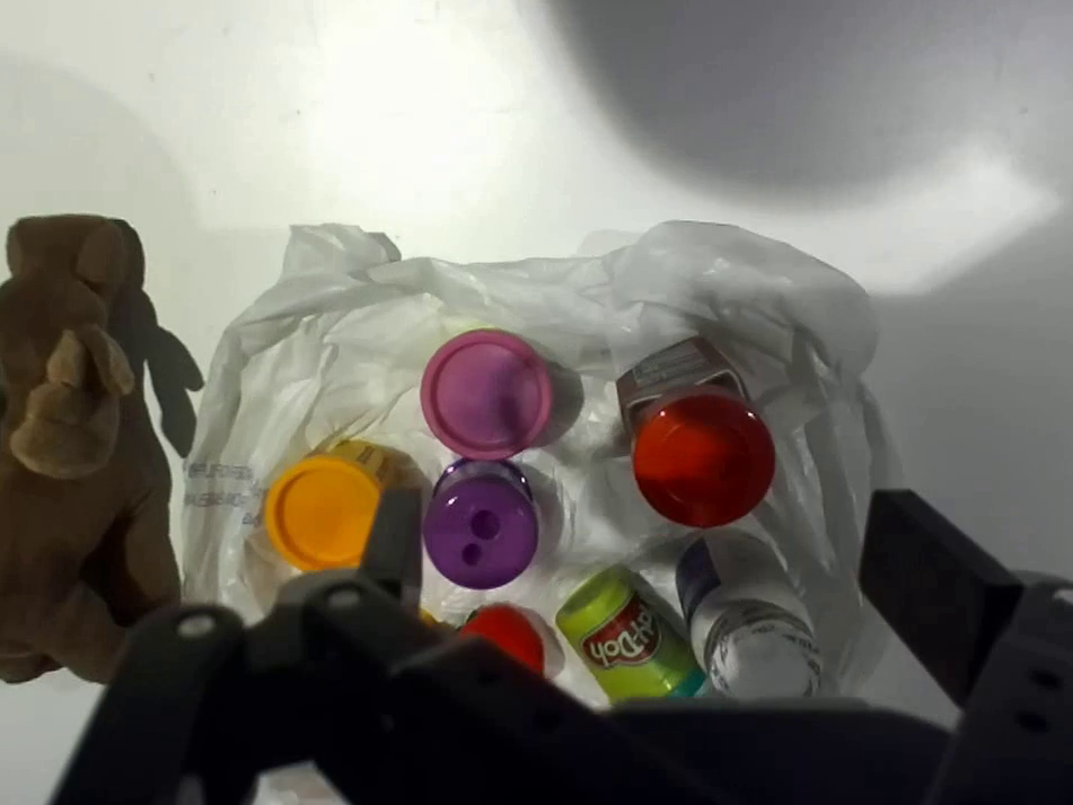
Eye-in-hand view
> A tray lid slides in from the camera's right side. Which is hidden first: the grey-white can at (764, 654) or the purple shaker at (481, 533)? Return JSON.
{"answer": "the grey-white can"}
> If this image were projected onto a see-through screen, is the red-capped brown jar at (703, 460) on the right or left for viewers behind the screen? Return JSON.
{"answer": "left"}
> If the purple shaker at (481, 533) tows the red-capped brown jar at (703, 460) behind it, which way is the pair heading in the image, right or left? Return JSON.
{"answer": "left"}
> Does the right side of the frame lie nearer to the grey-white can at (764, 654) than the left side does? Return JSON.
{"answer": "yes"}
